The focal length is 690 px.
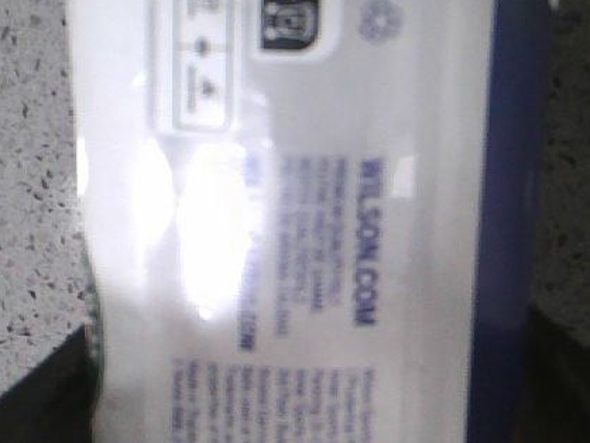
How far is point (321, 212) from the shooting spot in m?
0.081

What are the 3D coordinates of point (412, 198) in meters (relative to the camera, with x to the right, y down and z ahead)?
(0.014, -0.003, 0.081)

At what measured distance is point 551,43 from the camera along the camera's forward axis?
0.082 metres

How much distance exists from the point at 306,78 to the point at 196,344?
0.035 meters

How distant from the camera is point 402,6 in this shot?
0.075 meters

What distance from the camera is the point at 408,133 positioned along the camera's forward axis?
0.258ft

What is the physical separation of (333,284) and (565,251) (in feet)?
0.246

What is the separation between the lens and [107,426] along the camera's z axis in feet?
0.312

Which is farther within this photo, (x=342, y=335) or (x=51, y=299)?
(x=51, y=299)

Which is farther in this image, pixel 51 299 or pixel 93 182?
pixel 51 299

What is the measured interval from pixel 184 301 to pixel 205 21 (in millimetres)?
34

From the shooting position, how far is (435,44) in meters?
0.077

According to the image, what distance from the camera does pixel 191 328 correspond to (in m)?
0.086

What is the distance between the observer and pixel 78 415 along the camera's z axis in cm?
10.7

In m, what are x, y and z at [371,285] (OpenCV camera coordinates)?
(0.009, 0.008, 0.083)

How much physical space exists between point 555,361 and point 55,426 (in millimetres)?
73

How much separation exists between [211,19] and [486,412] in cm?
6.1

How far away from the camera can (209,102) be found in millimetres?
79

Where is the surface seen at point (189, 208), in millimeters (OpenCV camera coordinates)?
(-13, -2, 83)
